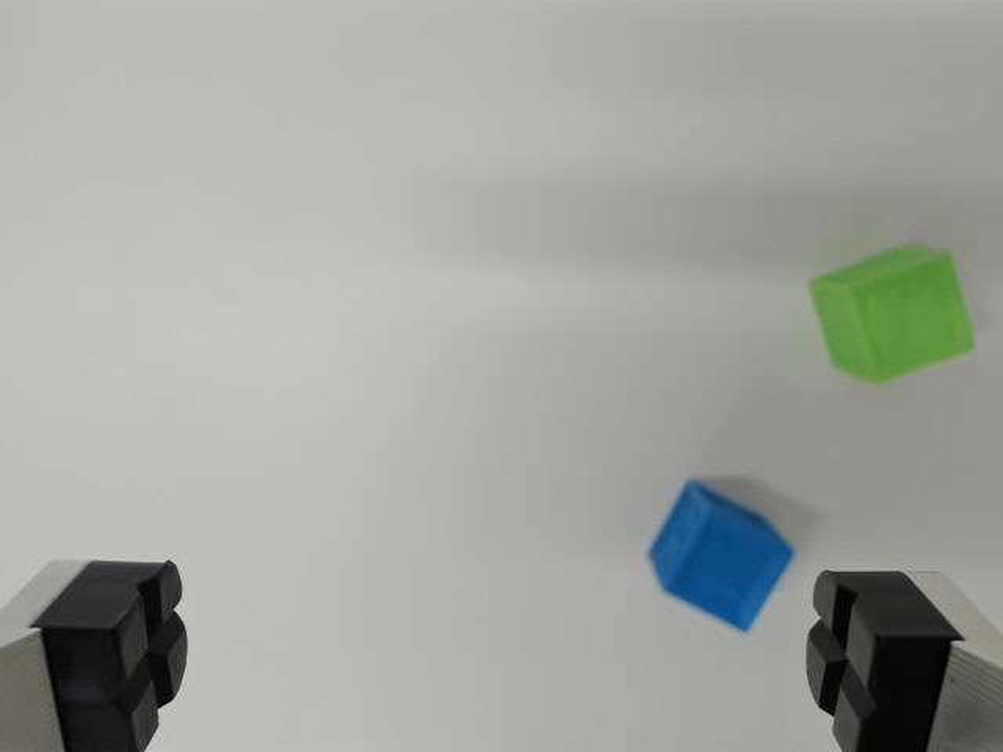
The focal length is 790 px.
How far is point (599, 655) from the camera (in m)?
0.497
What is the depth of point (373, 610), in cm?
49.4
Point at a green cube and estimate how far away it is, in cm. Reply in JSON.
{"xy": [892, 312], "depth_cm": 41.3}
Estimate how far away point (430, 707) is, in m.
0.503
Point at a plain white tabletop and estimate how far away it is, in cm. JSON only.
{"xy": [392, 312], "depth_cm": 46.5}
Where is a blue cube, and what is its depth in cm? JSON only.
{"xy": [720, 552], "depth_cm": 43.6}
